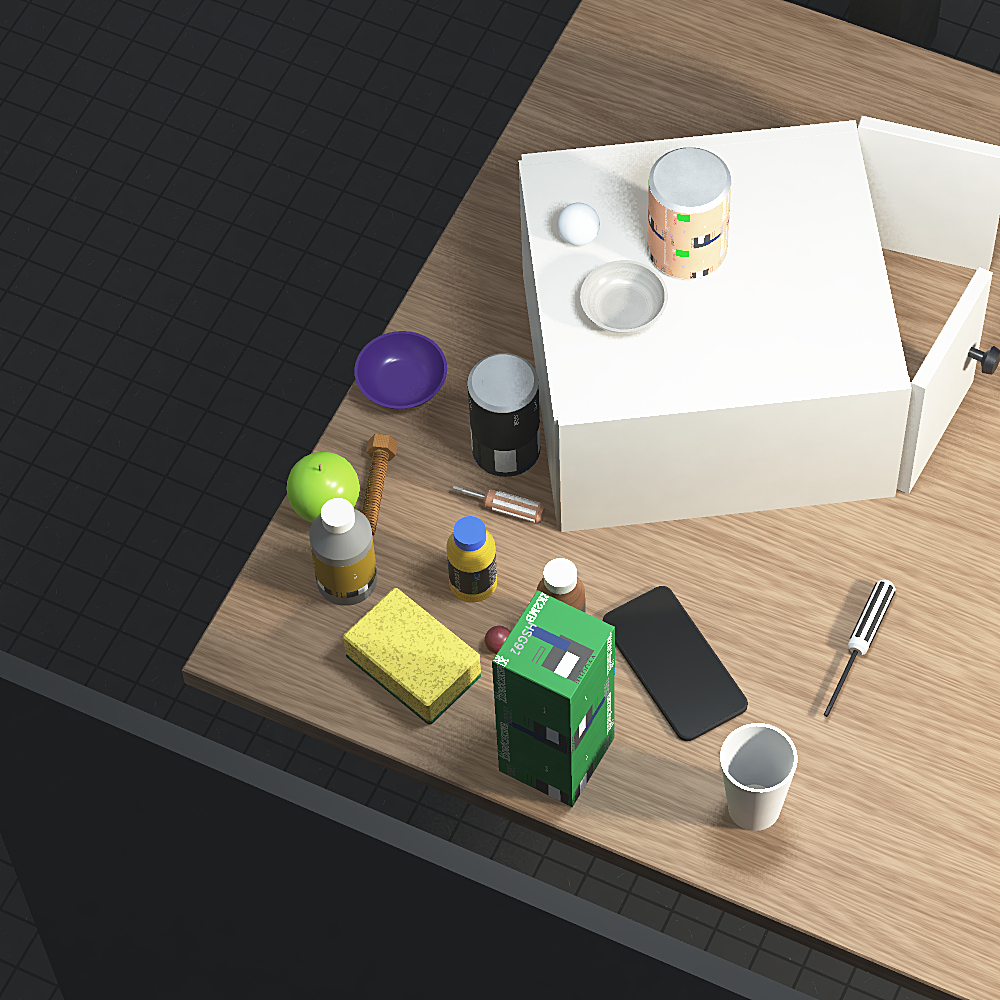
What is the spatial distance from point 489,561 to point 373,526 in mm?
138

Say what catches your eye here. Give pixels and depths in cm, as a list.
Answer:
- bowl (624,296): 289.5 cm
- bottle (471,560): 289.1 cm

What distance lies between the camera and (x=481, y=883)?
2.28 meters

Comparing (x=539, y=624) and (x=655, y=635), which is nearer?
(x=539, y=624)

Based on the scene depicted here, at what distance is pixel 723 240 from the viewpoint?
2880 mm

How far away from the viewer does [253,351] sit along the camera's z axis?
421.3cm

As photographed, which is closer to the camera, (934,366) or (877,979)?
(934,366)

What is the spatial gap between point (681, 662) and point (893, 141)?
54.0 centimetres

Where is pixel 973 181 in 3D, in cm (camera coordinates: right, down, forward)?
(45.2, -30.4, 301.1)

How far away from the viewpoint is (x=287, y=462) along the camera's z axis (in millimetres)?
4121

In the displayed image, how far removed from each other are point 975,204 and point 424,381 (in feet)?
1.83

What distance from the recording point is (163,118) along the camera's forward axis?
14.508 ft

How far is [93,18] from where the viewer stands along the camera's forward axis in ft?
14.83

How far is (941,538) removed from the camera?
9.751 ft

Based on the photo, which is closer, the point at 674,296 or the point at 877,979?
the point at 674,296

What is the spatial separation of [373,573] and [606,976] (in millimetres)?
712

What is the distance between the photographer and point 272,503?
408.9cm

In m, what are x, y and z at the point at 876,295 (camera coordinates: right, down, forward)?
(0.345, -0.187, 2.892)
